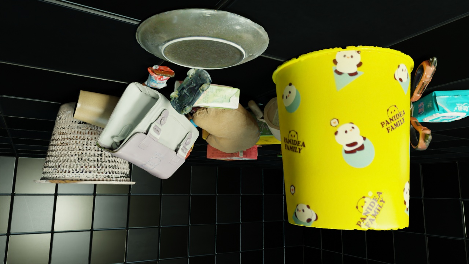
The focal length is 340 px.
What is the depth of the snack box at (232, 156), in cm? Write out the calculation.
Edges: (206, 152), (257, 152)
Real span parallel to the image plane ≈ 15.1 cm
Span in the image = 257 - 206 = 51 px
Distance = focal length * real span / span in the image = 340 * 15.1 / 51 = 100.7 cm
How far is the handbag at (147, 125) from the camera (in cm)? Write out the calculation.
Edges: (113, 108), (191, 150)
Real span parallel to the image plane ≈ 18.2 cm
Span in the image = sqrt((191 - 113)^2 + (150 - 108)^2) = 89 px
Distance = focal length * real span / span in the image = 340 * 18.2 / 89 = 69.5 cm
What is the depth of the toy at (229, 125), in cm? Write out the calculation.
Edges: (193, 121), (256, 121)
Real span parallel to the image plane ≈ 15.1 cm
Span in the image = 256 - 193 = 63 px
Distance = focal length * real span / span in the image = 340 * 15.1 / 63 = 81.5 cm
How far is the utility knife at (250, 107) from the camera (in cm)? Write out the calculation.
Edges: (187, 114), (262, 104)
Real span parallel to the image plane ≈ 18.4 cm
Span in the image = sqrt((262 - 187)^2 + (114 - 104)^2) = 76 px
Distance = focal length * real span / span in the image = 340 * 18.4 / 76 = 82.3 cm
